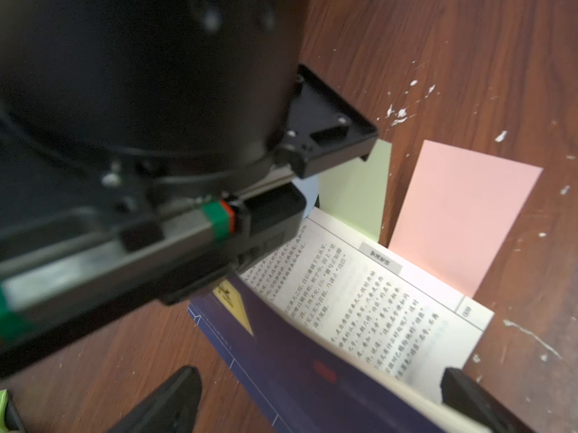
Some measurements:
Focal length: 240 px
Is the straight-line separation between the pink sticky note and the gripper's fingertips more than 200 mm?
no
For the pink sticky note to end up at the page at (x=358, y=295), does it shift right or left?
left
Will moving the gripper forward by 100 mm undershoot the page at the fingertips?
no
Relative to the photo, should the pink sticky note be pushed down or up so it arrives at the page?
down
